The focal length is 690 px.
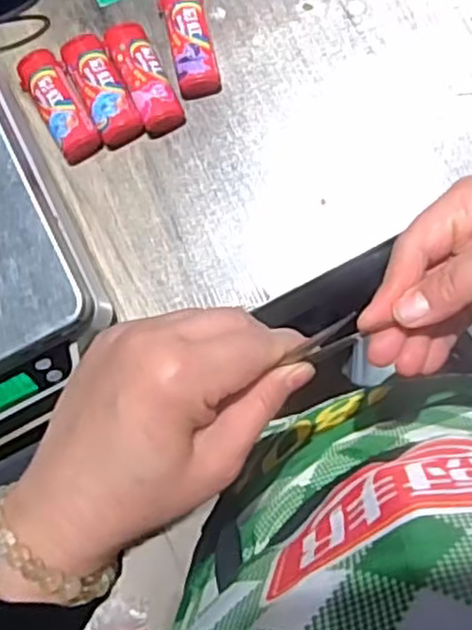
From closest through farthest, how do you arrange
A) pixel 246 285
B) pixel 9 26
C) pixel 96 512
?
pixel 96 512 < pixel 246 285 < pixel 9 26

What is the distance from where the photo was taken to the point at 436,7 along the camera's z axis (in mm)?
558

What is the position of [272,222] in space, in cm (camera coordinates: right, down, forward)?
(3.0, -7.6, 56.0)

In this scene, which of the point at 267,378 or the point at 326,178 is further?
the point at 326,178

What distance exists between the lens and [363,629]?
22.4 cm

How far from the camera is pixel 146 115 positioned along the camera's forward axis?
559mm

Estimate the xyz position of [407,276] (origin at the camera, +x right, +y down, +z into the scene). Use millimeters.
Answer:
(79, -18, 314)

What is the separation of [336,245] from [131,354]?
28.4 cm

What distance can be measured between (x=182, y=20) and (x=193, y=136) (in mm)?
96

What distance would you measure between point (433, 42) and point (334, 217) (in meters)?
0.177

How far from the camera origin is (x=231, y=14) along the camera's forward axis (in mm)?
579

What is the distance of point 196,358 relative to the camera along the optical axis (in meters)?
0.294

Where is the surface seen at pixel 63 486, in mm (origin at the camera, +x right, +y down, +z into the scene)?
(-68, 66, 301)

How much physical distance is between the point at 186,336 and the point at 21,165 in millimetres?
265

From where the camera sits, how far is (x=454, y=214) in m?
0.309

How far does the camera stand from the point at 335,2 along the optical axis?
570 mm

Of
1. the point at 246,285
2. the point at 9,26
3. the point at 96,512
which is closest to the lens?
the point at 96,512

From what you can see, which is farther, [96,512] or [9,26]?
[9,26]

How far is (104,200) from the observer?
1.909 feet

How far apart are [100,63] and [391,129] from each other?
0.808 feet

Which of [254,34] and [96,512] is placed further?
[254,34]

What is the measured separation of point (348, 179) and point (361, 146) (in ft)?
0.103

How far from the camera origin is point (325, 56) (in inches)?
22.34
